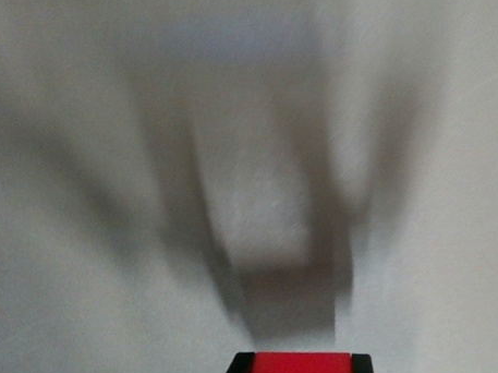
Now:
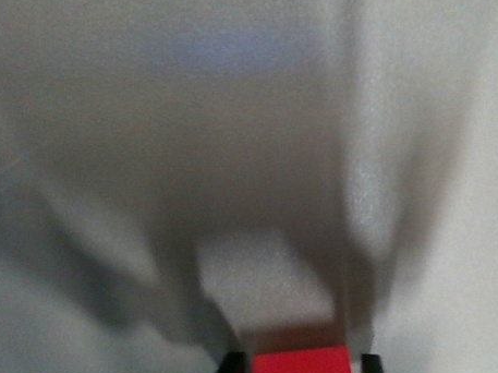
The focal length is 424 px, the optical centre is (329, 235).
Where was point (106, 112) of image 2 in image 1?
[77, 305]
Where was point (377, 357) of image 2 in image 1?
on the gripper
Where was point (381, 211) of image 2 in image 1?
[270, 348]
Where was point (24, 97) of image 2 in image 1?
[25, 301]
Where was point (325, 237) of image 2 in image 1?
hidden
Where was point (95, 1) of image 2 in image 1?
[67, 254]
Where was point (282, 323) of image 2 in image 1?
out of view
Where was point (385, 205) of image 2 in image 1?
[272, 345]
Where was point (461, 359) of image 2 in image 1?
out of view
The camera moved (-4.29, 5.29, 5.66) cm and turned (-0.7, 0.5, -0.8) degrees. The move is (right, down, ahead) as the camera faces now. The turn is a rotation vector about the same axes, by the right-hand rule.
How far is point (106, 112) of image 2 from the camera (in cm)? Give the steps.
Match in image 1: (77, 305)
Lens distortion: small
Without the rotation = (77, 305) rotated by (0.7, -0.5, 0.8) degrees = (72, 296)
Disparity in y = 296 - 112 = 184 px
Pixels from centre = 296 - 235 = 61 px
Depth = (focal length · move down - pixels from centre · move ahead) / disparity = (424 · 5.29 - 61 · 5.66) / 184 = (2242.96 - 345.26) / 184 = 1897.7 / 184 = 10.3 cm
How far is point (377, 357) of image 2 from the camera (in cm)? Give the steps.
Match in image 1: it moves with the camera, so can't triangulate
Estimated depth ≈ 15.7 cm
